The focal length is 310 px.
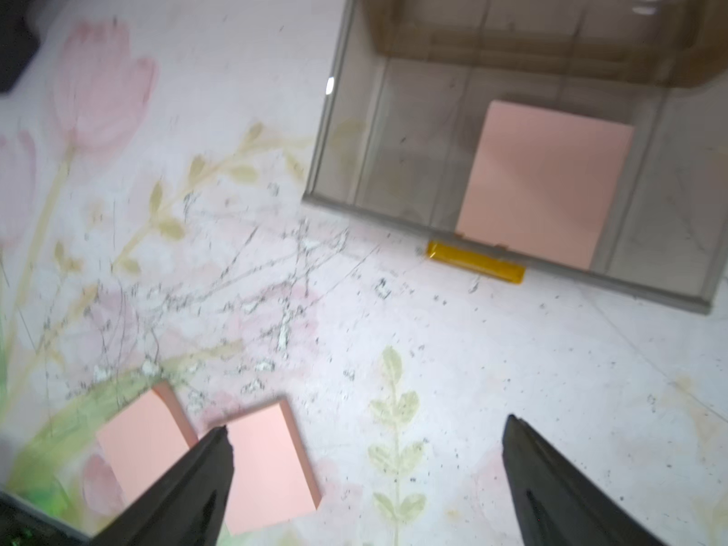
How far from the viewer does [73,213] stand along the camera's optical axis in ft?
0.909

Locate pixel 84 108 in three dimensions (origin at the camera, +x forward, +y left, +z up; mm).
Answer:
(272, 249, 137)

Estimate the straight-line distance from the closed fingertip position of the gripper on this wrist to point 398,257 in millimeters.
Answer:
139

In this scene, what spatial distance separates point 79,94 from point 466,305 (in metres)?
0.371

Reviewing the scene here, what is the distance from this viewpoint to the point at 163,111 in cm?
25.6

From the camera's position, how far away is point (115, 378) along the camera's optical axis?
27.2cm

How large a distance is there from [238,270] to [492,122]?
206mm

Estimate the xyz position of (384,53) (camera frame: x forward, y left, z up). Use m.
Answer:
(0.216, -0.014, 0.145)

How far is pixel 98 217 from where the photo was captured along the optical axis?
0.891ft

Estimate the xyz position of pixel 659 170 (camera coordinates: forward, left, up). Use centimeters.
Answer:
(18.6, -18.2, 5.9)

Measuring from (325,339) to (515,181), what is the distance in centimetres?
16.2

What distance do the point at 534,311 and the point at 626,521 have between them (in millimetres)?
157

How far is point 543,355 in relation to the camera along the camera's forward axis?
202 mm

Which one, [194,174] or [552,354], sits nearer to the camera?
[552,354]

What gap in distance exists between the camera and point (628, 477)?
194mm

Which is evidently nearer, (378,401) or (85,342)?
(378,401)

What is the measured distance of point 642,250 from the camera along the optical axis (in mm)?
189

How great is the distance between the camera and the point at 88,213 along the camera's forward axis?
274 millimetres

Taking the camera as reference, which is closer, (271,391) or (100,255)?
(271,391)

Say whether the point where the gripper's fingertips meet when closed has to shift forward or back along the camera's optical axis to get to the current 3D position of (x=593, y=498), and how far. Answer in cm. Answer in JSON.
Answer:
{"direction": "back", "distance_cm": 3.1}

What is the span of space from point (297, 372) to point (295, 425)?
3.8 centimetres

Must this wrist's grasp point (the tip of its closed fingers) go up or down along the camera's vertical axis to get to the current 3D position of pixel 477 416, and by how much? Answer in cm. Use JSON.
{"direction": "down", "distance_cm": 4.2}

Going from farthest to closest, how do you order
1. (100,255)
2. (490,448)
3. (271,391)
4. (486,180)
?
1. (100,255)
2. (271,391)
3. (490,448)
4. (486,180)

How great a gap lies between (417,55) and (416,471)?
0.273m

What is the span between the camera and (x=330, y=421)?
23.3 centimetres

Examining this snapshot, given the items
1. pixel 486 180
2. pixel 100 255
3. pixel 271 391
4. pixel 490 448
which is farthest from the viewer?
pixel 100 255

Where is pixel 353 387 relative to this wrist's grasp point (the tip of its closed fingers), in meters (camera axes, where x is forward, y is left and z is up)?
(0.132, 0.009, -0.030)
